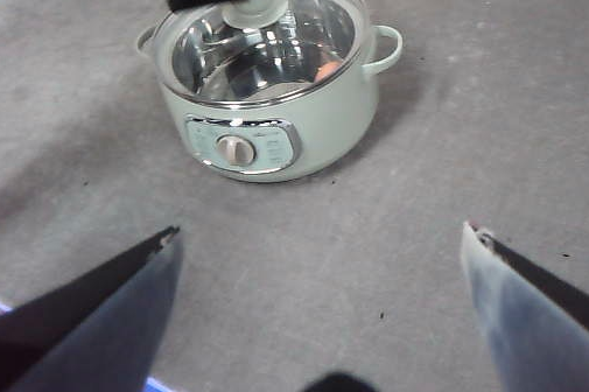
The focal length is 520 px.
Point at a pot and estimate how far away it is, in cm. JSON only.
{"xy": [267, 75], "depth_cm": 68.7}
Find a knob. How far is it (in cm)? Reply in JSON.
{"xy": [238, 152], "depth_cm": 53.1}
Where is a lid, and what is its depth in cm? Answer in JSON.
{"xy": [267, 47], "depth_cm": 66.9}
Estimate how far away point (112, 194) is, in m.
0.62
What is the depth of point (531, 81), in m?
0.67
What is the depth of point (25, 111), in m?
0.74
